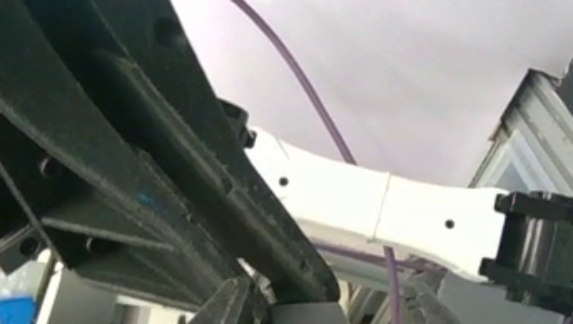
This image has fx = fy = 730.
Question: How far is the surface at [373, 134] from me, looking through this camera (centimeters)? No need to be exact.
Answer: Approximately 84 cm.

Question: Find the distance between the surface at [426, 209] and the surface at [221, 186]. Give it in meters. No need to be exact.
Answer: 0.34 m or so.

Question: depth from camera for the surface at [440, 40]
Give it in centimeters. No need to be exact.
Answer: It's about 78 cm away.

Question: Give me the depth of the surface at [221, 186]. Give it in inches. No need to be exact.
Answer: About 7 in from the camera.

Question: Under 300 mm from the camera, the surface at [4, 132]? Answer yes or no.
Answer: yes

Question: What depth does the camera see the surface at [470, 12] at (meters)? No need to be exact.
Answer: Its depth is about 0.77 m.

